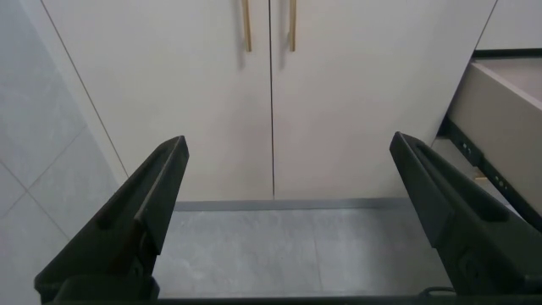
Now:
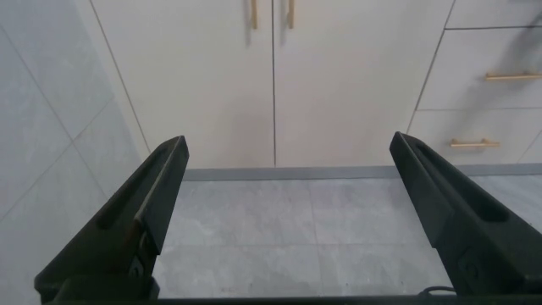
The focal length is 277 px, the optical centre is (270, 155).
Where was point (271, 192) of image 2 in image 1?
[269, 225]
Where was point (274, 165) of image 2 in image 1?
[273, 197]
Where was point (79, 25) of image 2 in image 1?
[37, 47]
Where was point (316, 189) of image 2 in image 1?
[319, 221]
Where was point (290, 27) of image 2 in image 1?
[291, 50]
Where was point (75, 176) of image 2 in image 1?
[31, 231]
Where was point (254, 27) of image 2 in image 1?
[248, 49]
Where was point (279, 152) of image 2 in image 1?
[278, 184]
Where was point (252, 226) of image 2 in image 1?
[248, 268]
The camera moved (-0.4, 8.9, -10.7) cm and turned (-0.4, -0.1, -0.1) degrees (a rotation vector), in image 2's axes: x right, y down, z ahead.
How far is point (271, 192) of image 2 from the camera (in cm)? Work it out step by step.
Same point in image 1: (269, 225)
Lens distortion: small
With the camera's turn undone = (269, 225) rotated by (0.4, 0.1, 0.1) degrees = (269, 223)
Disparity in y = 223 - 192 = 31 px
Pixels from centre = 223 - 155 = 68 px
Depth = (focal length · move down - pixels from centre · move ahead) / disparity = (277 · 8.9 - 68 · (-10.7)) / 31 = (2465.3 - (-727.6)) / 31 = 3192.9 / 31 = 103.0 cm
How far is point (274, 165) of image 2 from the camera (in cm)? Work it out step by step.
Same point in image 1: (273, 197)
Lens distortion: small
With the camera's turn undone = (273, 197) rotated by (0.4, 0.1, 0.1) degrees = (273, 195)
Disparity in y = 195 - 165 = 30 px
Pixels from centre = 195 - 155 = 40 px
Depth = (focal length · move down - pixels from centre · move ahead) / disparity = (277 · 8.9 - 40 · (-10.7)) / 30 = (2465.3 - (-428)) / 30 = 2893.3 / 30 = 96.4 cm
